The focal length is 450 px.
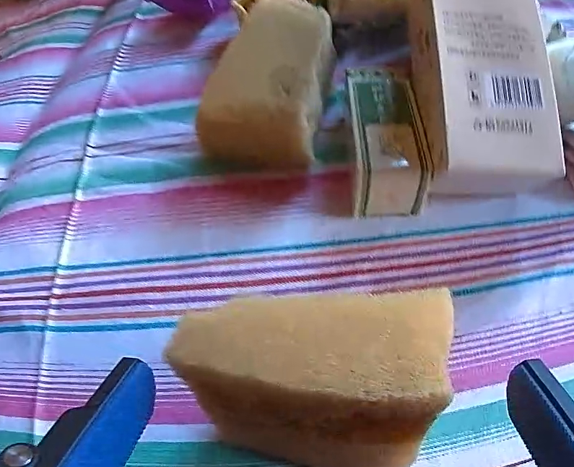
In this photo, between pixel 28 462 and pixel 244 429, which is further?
pixel 244 429

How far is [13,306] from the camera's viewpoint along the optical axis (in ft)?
0.582

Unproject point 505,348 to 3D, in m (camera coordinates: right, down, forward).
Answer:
(0.083, 0.045, 0.151)

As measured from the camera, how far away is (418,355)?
9.7 cm

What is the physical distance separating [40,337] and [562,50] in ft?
0.885

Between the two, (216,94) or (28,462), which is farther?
(216,94)

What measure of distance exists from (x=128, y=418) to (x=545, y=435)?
3.76 inches

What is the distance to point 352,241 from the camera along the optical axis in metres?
0.185

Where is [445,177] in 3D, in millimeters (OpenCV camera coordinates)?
(59, -21, 157)

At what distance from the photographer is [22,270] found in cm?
18.9

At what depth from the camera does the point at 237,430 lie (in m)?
0.125

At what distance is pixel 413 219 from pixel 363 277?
1.44 inches

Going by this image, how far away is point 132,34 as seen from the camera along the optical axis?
294mm

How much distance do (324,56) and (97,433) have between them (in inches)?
6.97

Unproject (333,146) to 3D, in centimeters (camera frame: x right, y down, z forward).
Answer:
(2.2, -4.3, 21.5)

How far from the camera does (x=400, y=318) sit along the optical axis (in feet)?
0.340

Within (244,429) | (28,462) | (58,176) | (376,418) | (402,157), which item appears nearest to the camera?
(28,462)

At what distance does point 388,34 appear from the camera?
26.7 cm

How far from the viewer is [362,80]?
19.8 cm

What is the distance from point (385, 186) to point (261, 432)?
10.5 cm

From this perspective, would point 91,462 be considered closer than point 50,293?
Yes

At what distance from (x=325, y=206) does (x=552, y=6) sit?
290mm

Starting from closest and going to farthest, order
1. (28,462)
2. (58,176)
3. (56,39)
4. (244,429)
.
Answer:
1. (28,462)
2. (244,429)
3. (58,176)
4. (56,39)
